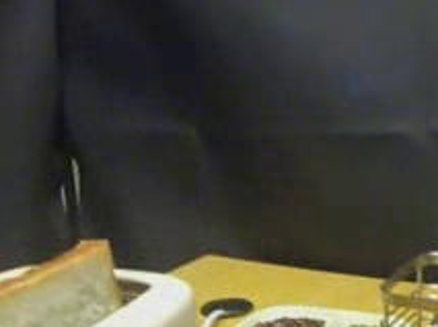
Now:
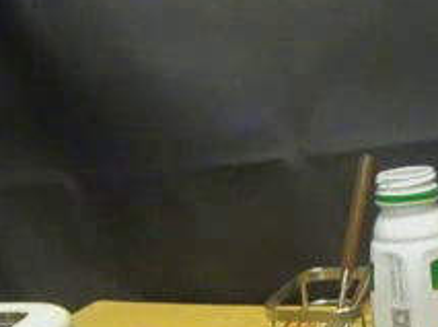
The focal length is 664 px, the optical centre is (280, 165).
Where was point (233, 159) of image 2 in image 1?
[362, 130]
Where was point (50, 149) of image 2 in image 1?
[177, 104]
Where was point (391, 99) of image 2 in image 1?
out of view
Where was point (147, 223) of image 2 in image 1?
[267, 186]
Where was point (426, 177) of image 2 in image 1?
out of view
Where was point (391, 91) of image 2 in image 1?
out of view
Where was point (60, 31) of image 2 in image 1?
out of view
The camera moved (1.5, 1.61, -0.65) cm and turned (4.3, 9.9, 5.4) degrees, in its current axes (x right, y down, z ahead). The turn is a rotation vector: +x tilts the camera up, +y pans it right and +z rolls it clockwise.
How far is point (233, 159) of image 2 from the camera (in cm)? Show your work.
Same point in image 1: (362, 130)
Lens distortion: too large to triangulate
Estimated depth ≈ 75.6 cm
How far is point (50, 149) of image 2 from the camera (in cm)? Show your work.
Same point in image 1: (177, 104)
Lens distortion: too large to triangulate
Estimated depth ≈ 82.1 cm
